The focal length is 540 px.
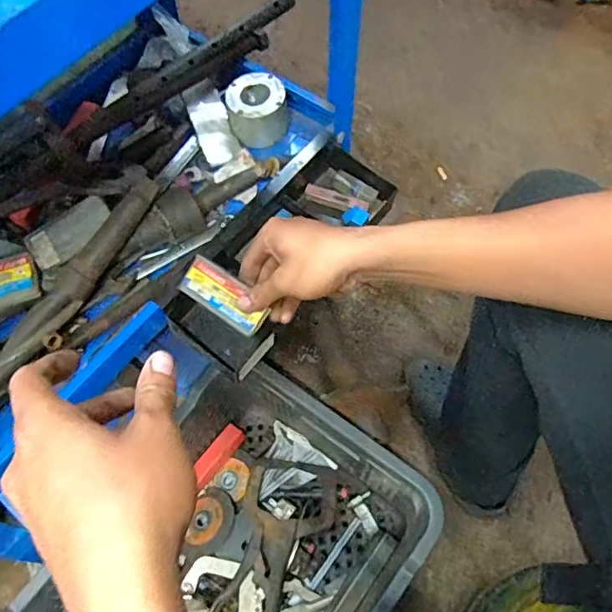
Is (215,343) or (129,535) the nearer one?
(129,535)

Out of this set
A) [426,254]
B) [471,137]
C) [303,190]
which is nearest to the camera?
[426,254]

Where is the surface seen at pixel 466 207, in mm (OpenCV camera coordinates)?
(324, -193, 1119)

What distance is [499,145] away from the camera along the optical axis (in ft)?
3.844

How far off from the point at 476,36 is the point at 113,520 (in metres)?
1.437

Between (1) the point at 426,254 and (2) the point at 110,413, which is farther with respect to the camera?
(1) the point at 426,254

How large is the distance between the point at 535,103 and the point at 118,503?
1258 mm

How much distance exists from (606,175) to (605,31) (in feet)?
1.319

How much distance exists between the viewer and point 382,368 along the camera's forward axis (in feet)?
3.144

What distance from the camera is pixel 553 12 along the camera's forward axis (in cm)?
147.8

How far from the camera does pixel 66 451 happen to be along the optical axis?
21.9 centimetres

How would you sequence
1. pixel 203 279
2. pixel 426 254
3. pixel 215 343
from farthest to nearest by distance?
pixel 215 343 > pixel 203 279 > pixel 426 254

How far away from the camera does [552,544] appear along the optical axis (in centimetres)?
78.5

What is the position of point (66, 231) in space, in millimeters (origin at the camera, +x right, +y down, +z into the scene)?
(-269, -79, 598)

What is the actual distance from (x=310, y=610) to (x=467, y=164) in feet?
2.981

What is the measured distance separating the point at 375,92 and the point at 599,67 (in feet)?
1.633

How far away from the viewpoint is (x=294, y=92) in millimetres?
707

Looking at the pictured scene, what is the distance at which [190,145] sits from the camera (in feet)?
2.314

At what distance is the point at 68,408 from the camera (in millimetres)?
240

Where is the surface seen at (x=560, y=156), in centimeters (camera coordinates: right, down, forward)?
(53.1, -30.6, 116.9)

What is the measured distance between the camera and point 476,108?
1.263 meters

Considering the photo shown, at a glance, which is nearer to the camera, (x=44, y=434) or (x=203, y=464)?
(x=44, y=434)

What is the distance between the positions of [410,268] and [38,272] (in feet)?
1.326
